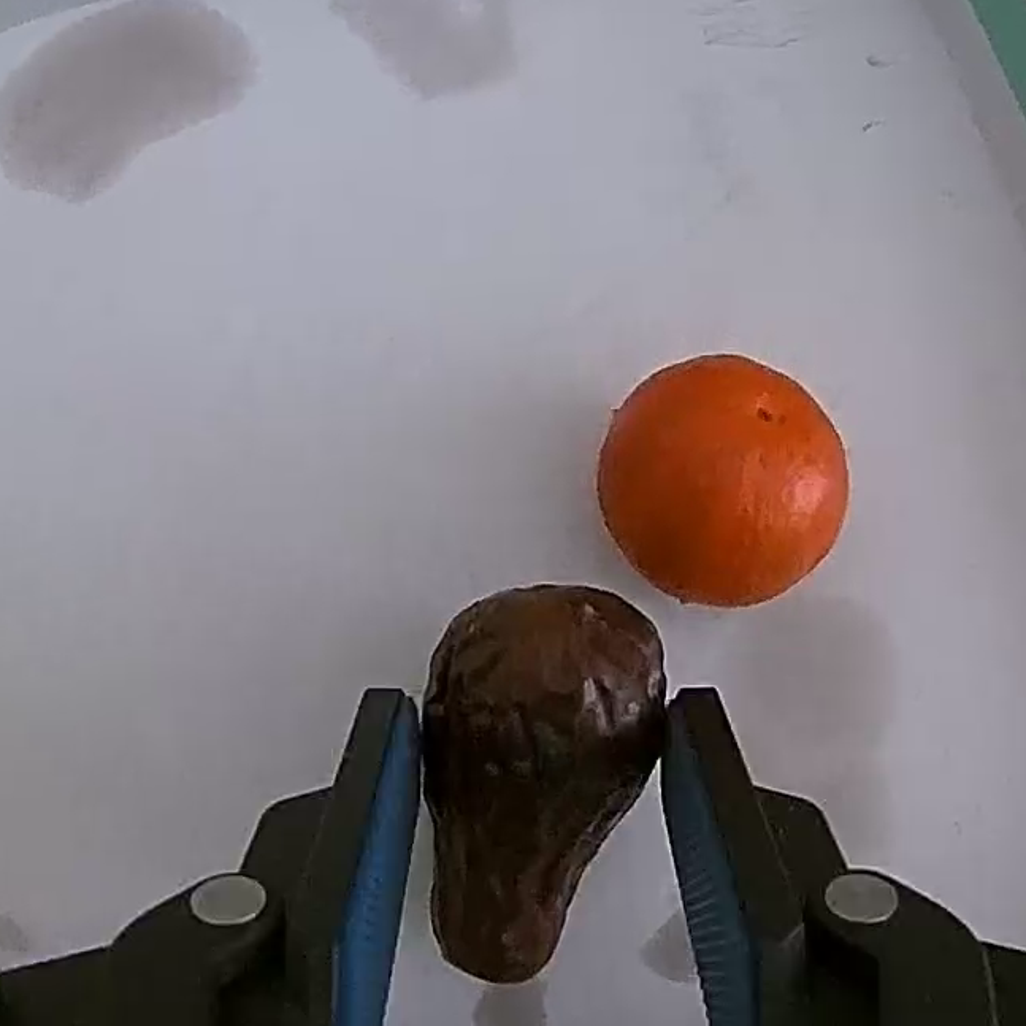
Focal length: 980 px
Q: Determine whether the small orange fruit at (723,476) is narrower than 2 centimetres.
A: No
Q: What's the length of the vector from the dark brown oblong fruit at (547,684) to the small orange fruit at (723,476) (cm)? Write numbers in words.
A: Four centimetres
